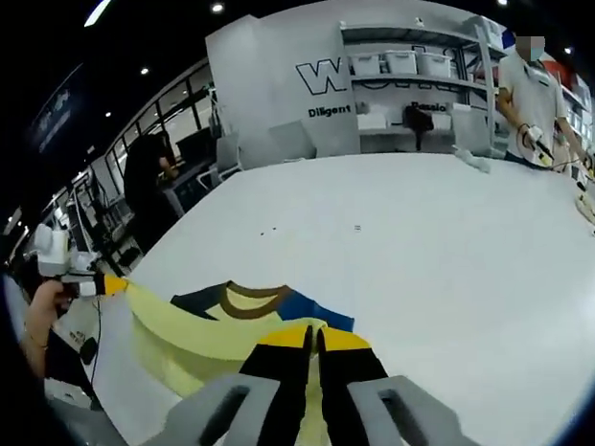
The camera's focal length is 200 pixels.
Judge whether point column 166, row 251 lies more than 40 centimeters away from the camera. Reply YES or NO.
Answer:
YES
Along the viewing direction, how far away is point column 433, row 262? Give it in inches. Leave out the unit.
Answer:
11.3
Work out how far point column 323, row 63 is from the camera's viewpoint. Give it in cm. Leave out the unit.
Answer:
188.1
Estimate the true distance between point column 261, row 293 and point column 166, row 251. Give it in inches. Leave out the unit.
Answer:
17.2
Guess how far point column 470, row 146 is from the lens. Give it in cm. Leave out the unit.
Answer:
126.5
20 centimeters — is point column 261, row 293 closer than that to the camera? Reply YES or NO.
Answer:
NO
